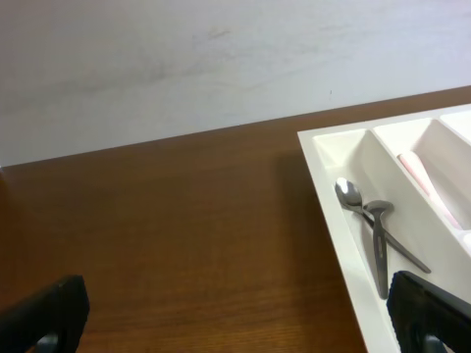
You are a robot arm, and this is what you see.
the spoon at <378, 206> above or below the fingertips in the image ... above
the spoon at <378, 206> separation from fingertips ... 29.8 centimeters
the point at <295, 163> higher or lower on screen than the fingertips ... higher
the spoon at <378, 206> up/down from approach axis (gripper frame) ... 11.1 centimeters down
